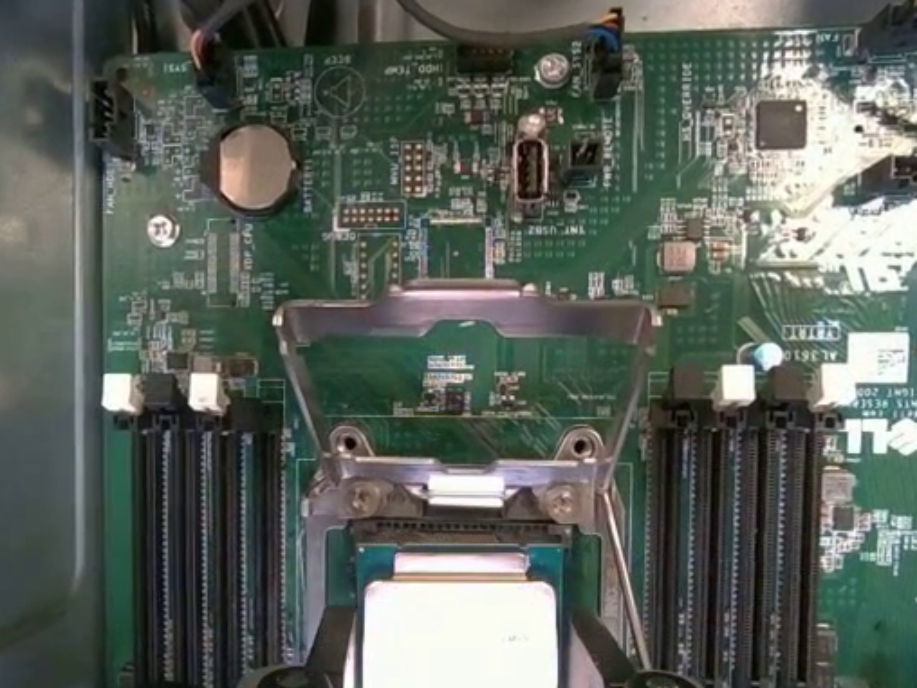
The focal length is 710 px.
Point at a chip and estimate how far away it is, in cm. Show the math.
Pixel: (780, 120)
Opposite edges: (755, 124), (807, 124)
Span in pixels = 807 − 755 = 52 px
Real span ≈ 1.2 cm
Depth = focal length × real span / span in pixels = 710 × 1.2 / 52 = 16.4 cm
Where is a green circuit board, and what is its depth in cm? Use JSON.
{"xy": [728, 208], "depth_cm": 16.2}
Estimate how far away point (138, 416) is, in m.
0.16
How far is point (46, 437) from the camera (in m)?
0.16
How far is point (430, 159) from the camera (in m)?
0.17
